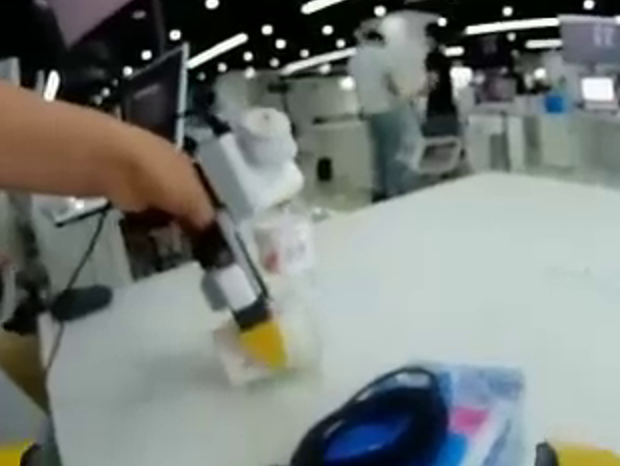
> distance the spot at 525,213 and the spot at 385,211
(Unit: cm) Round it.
29 centimetres
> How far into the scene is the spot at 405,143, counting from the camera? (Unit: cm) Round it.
338 centimetres
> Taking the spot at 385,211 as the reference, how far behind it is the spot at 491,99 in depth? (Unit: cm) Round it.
244 centimetres
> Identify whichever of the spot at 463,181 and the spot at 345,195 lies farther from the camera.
The spot at 345,195
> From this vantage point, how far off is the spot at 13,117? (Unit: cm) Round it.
21 centimetres
